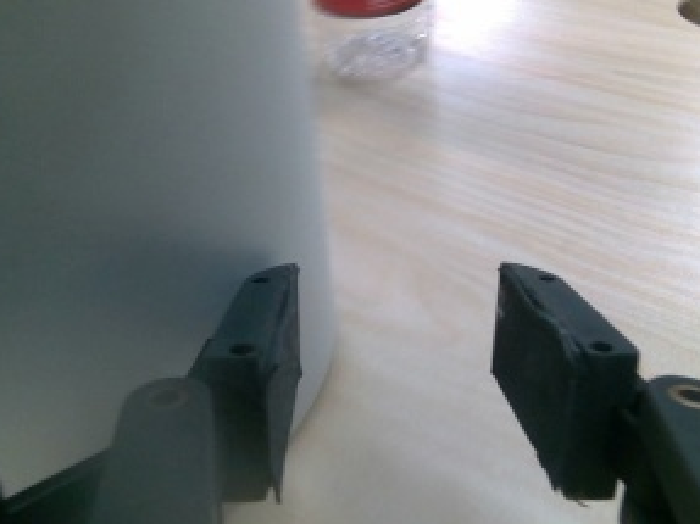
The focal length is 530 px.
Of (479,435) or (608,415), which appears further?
(479,435)

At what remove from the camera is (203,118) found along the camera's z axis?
82 mm

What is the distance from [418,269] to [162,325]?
0.407 feet

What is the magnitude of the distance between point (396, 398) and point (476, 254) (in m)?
0.067

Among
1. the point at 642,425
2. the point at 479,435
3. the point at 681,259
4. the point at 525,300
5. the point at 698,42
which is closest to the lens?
the point at 642,425

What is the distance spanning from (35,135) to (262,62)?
3.9 centimetres

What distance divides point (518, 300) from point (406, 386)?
0.086 meters

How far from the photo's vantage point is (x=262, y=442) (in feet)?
0.237

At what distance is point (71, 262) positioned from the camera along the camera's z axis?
74 mm

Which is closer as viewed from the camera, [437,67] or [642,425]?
[642,425]

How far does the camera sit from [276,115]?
9.7 cm

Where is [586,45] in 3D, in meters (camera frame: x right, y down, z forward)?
(0.132, -0.121, 0.296)

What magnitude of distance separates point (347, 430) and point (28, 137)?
0.404 ft

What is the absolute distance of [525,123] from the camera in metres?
0.253

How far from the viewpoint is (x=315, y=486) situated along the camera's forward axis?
0.151 meters

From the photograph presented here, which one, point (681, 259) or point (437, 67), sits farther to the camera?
point (437, 67)

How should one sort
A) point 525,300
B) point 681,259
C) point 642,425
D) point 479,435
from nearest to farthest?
point 642,425 → point 525,300 → point 479,435 → point 681,259

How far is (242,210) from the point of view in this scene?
9.5 centimetres

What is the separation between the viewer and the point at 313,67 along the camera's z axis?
0.303 metres

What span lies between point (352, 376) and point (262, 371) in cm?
10.4

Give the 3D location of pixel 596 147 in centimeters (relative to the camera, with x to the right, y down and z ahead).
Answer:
(11.0, -5.1, 23.7)

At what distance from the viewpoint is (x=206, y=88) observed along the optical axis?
0.081m

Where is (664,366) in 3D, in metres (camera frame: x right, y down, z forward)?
(0.099, 0.033, 0.165)
